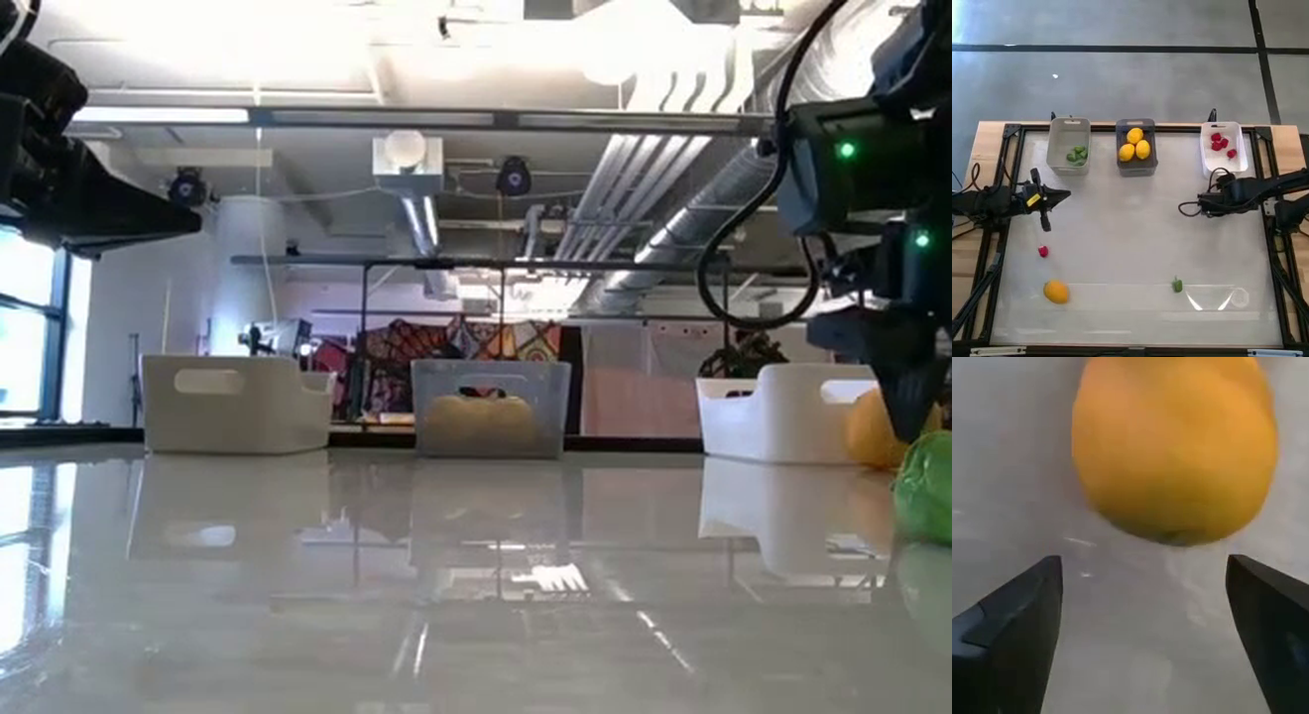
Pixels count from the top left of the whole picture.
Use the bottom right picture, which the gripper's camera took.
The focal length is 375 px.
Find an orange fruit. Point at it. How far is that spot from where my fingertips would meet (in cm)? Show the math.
Where the fingertips would meet: at (1152, 570), depth ≈ 10.9 cm
Orange fruit: at (1175, 419), depth ≈ 9.3 cm
Ahead = object depth - fingertip depth = 9.3 - 10.9 = -1.6 cm
Right of the fingertips ≈ 0.4 cm
Down from the fingertips ≈ -4.0 cm
Total distance = √(ahead² + right² + down²) = √((-1.6)² + 0.4² + (-4.0)²) = 4.3 cm
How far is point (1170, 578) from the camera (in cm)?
14.0
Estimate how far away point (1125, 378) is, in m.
0.10
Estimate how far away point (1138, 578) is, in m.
0.14
